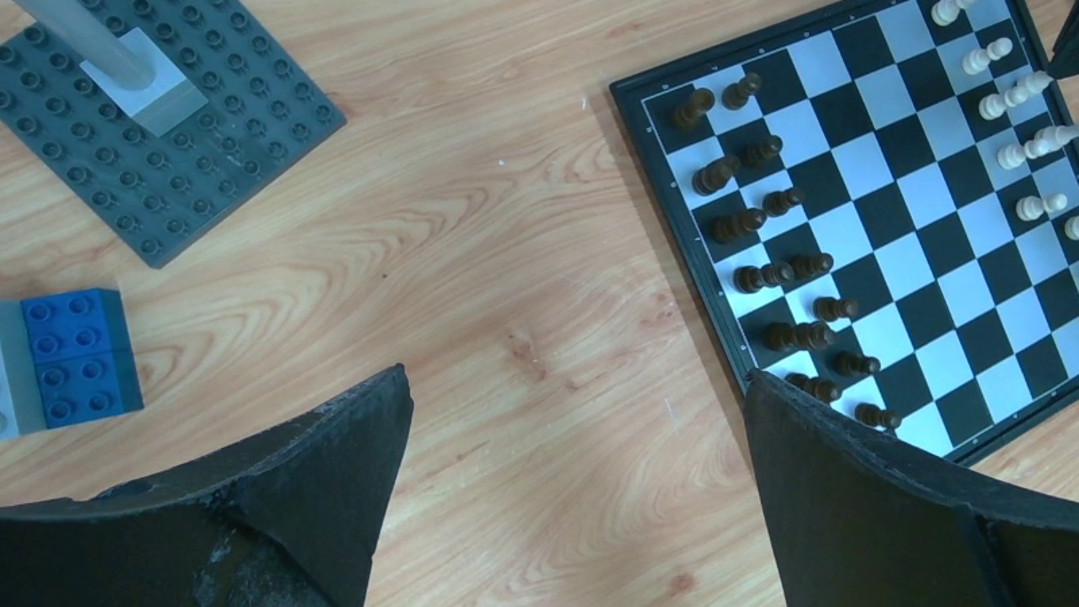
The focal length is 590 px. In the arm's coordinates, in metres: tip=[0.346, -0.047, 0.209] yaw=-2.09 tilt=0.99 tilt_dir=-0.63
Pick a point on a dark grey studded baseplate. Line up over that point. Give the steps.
Dark grey studded baseplate: pixel (165, 185)
Where the gripper would land: (519, 372)
Offset right in the picture ≈ -0.188 m
Offset up in the picture ≈ 0.095 m
Picture right, in the arm's axes = (cos(yaw), sin(yaw)) = (cos(-2.09), sin(-2.09)) = (-0.496, -0.868)
Picture up, in the arm's axes = (-sin(yaw), cos(yaw)) = (0.868, -0.496)
Move = offset right * picture right + offset up * picture up = -0.188 * (-0.496, -0.868) + 0.095 * (0.868, -0.496) = (0.176, 0.116) m
New position = tip + move = (0.346, -0.047) + (0.176, 0.116) = (0.522, 0.069) m
Length of the move = sqrt(0.176^2 + 0.116^2) = 0.211 m
Lined up already (within 0.02 m)? 0.211 >= 0.02, so no
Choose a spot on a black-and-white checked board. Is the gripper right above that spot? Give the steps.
Black-and-white checked board: pixel (982, 321)
Where the gripper would land: (519, 372)
Offset right in the picture ≈ 0.311 m
Offset up in the picture ≈ 0.037 m
Picture right, in the arm's axes = (cos(yaw), sin(yaw)) = (cos(-2.09), sin(-2.09)) = (-0.496, -0.868)
Picture up, in the arm's axes = (-sin(yaw), cos(yaw)) = (0.868, -0.496)
Move = offset right * picture right + offset up * picture up = 0.311 * (-0.496, -0.868) + 0.037 * (0.868, -0.496) = (-0.122, -0.288) m
New position = tip + move = (0.346, -0.047) + (-0.122, -0.288) = (0.224, -0.335) m
Length of the move = sqrt((-0.122)^2 + (-0.288)^2) = 0.313 m
Lined up (within 0.02 m)? 0.313 >= 0.02, so no
